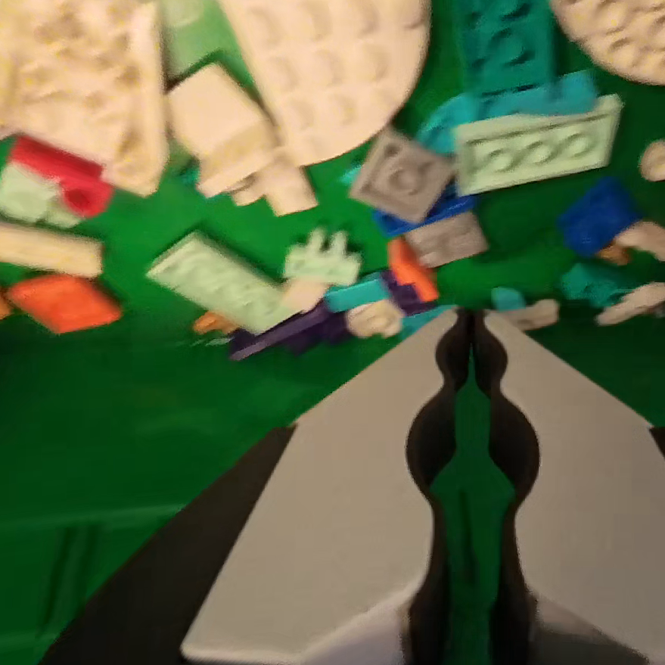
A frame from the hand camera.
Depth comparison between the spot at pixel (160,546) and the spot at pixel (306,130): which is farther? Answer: spot at pixel (306,130)
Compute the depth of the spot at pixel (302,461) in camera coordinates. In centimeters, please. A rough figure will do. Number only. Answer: 9
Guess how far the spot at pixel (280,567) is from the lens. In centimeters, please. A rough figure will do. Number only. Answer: 8
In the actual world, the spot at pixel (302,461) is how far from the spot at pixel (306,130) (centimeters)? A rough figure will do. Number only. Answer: 7
